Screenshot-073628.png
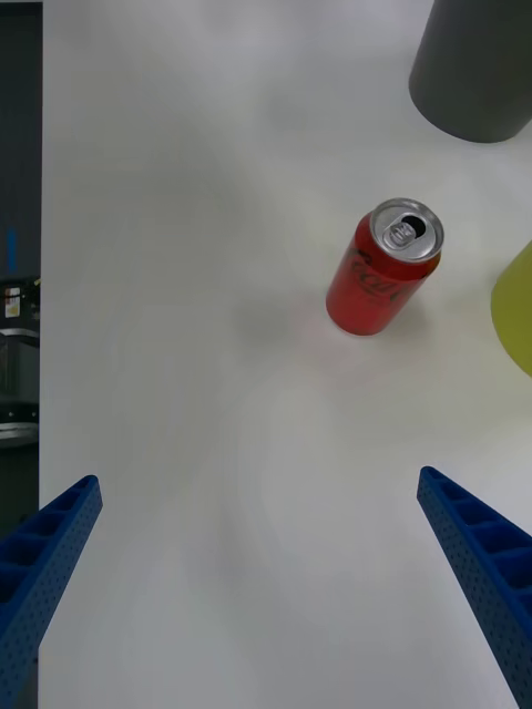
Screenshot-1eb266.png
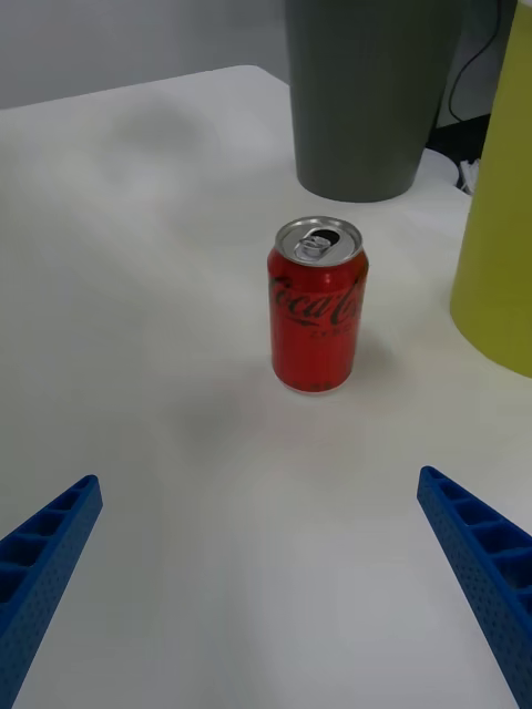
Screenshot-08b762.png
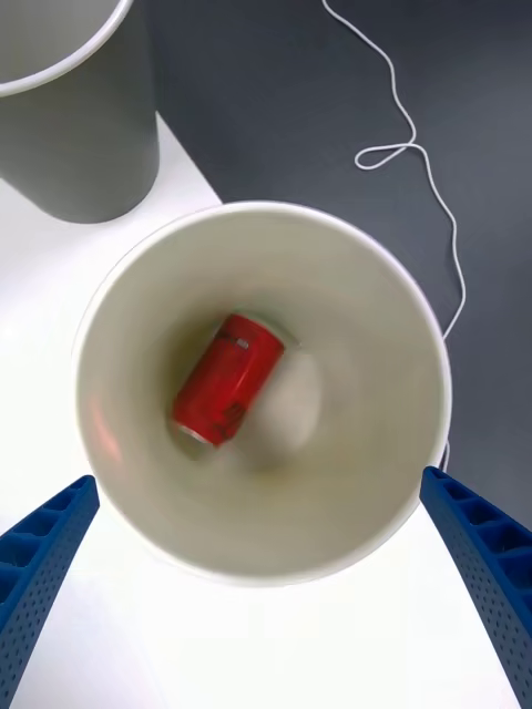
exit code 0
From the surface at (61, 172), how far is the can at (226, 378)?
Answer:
Approx. 0.228 meters
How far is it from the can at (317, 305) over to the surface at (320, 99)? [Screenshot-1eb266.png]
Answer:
Approx. 0.326 meters
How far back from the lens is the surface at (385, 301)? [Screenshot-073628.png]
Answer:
Approx. 0.339 meters
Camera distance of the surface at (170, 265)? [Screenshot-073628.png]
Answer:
Approx. 0.414 meters
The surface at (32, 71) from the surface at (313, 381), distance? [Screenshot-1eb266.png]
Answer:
Approx. 1.452 meters
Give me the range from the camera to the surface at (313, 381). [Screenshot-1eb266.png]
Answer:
Approx. 0.331 meters
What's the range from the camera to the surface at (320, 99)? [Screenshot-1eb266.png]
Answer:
Approx. 0.475 meters
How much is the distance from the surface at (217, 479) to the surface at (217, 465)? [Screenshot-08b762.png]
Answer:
Approx. 0.028 meters
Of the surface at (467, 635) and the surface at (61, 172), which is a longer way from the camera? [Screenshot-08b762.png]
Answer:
The surface at (467, 635)
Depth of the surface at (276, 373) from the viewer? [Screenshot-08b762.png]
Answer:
Approx. 0.448 meters
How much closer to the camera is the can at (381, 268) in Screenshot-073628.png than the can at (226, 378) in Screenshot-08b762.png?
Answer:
0.075 meters
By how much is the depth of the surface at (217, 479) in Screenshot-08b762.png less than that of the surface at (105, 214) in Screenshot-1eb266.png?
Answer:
0.170 meters
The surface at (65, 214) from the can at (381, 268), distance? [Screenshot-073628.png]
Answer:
Approx. 0.308 meters
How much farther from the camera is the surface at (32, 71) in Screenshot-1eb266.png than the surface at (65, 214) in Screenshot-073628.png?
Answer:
0.840 meters
